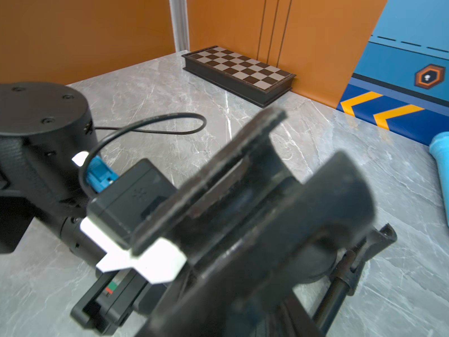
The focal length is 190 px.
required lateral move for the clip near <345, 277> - right
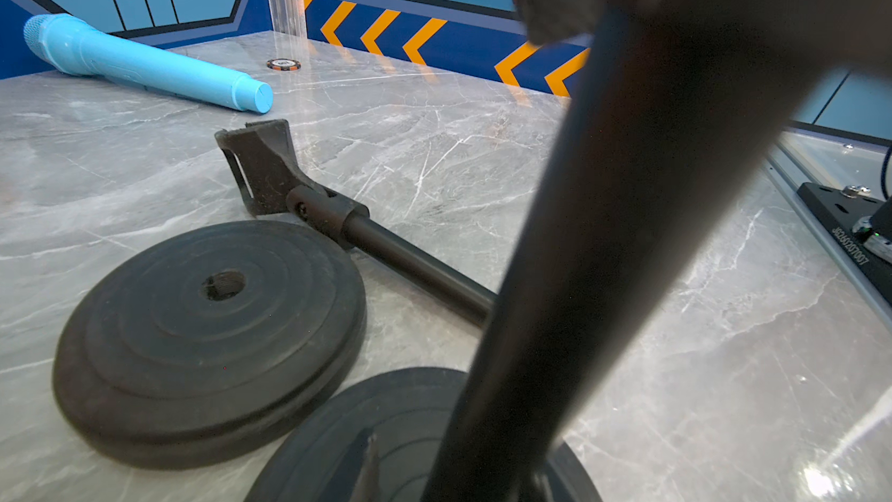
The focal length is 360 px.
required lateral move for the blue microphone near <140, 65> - left
